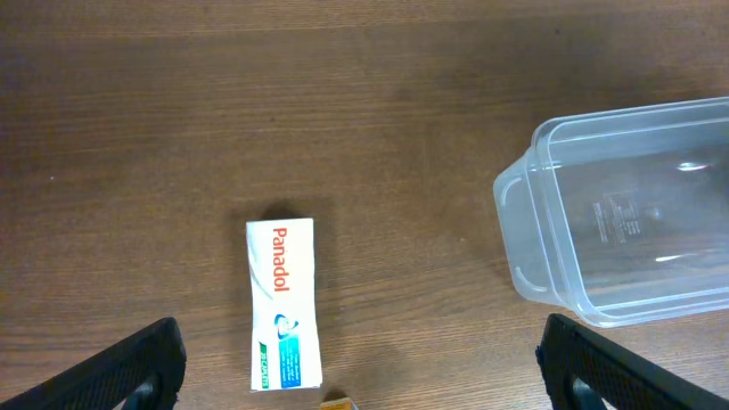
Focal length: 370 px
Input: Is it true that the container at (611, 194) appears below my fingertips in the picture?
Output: No
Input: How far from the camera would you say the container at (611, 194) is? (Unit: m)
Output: Around 0.337 m
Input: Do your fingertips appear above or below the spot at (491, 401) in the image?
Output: Above
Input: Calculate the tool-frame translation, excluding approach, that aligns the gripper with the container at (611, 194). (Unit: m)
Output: 0.226 m to the right; 0.066 m down
